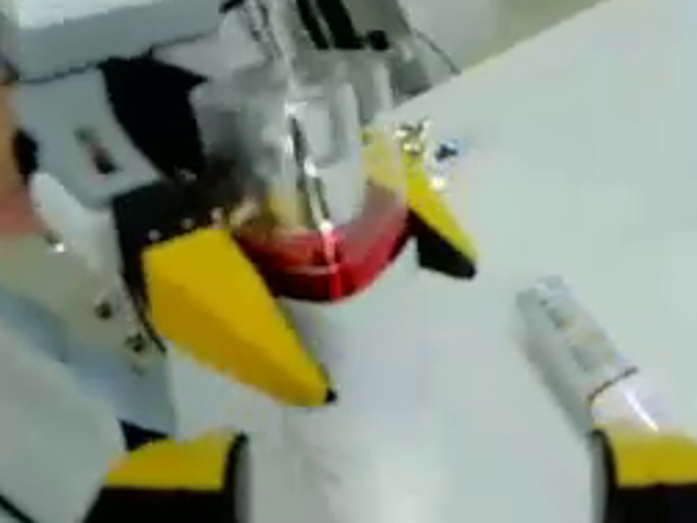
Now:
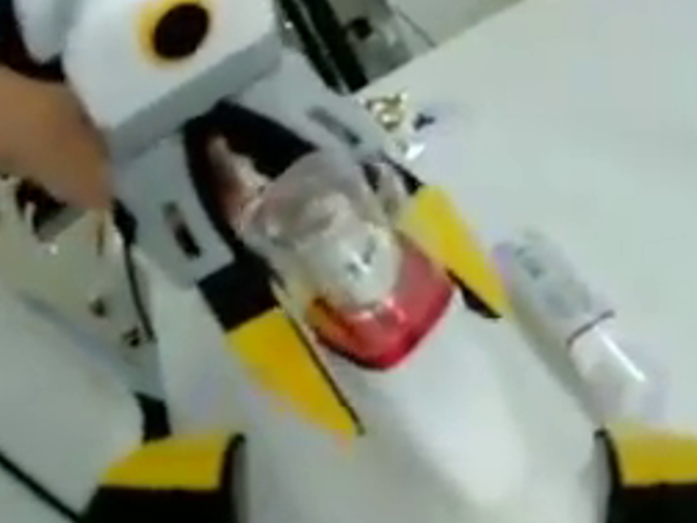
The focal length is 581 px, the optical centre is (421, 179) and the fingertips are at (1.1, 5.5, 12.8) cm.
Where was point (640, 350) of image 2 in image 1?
[660, 405]
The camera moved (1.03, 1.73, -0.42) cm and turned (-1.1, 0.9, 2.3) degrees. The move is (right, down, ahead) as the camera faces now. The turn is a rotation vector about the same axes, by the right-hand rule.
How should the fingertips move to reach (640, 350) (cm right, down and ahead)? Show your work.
In image 1: (660, 405)
Lens distortion: too large to triangulate
Estimated depth ≈ 24.3 cm
Right of the camera ≈ 9.9 cm
Down from the camera ≈ 7.8 cm
From the fingertips = (right, down, depth) - fingertips = (9.9, 7.8, 24.3) - (1.1, 5.5, 12.8) = (8.8, 2.3, 11.5) cm
Is that point where the fingertips would close? no
